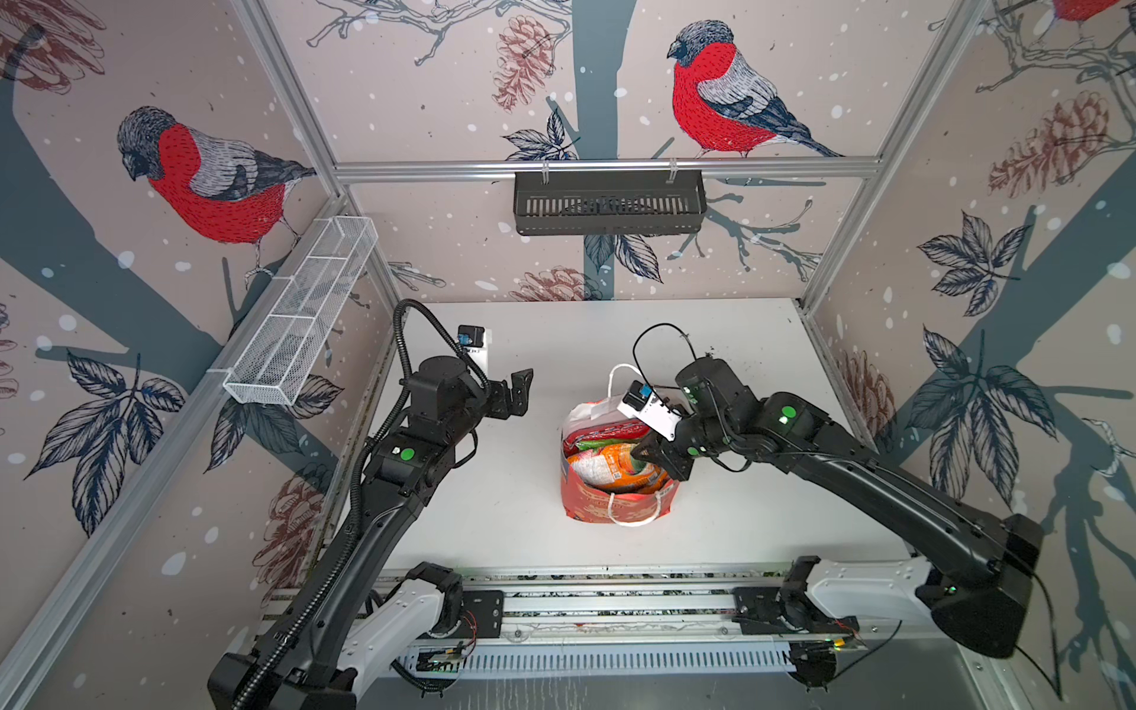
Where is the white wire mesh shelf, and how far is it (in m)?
(299, 327), 0.773 m
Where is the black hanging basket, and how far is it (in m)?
(591, 203), 1.077 m
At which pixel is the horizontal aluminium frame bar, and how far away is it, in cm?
(614, 177), 93.2 cm
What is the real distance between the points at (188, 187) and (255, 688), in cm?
66.0
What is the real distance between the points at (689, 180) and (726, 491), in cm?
67.0
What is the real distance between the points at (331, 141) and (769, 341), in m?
1.142
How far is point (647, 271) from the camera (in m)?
1.204
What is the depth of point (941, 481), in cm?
80.7
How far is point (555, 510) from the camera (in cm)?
86.7
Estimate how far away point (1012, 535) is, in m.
0.405
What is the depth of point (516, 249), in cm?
114.8
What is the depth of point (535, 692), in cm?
68.1
